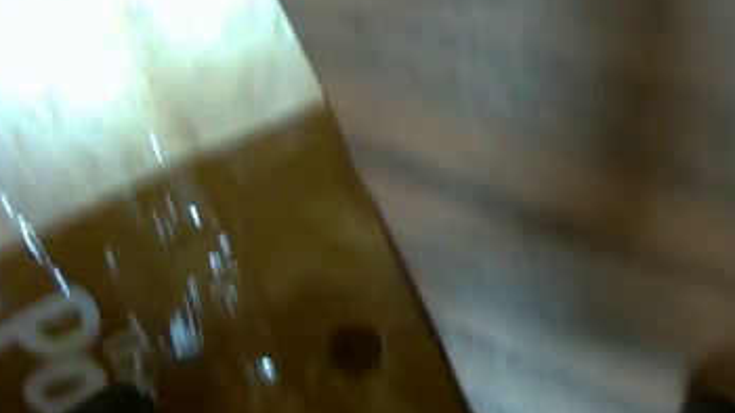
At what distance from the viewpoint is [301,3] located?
0.092 meters

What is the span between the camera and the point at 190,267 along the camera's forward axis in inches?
4.26

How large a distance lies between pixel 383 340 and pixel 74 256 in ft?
0.168

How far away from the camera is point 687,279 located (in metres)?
0.088

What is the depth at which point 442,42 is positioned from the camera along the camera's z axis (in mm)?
88

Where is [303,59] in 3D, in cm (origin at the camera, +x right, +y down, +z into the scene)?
(-0.9, -2.0, 9.4)

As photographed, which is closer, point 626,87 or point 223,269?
point 626,87

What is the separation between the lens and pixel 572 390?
9.8 cm

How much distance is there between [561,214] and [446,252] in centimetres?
1.7

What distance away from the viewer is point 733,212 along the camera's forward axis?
8.3cm

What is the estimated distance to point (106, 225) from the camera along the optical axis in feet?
0.361

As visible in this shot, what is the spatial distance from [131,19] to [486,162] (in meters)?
0.055

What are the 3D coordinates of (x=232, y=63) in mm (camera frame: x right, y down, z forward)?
(-19, -20, 97)

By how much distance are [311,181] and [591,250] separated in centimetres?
4.0

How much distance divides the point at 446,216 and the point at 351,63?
0.98 inches

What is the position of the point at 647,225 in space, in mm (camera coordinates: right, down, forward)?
(37, 3, 87)

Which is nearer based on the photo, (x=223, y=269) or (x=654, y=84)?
(x=654, y=84)

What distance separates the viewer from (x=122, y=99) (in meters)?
0.104

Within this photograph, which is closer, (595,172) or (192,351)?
(595,172)

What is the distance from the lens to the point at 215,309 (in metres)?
0.109

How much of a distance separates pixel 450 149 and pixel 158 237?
0.048m
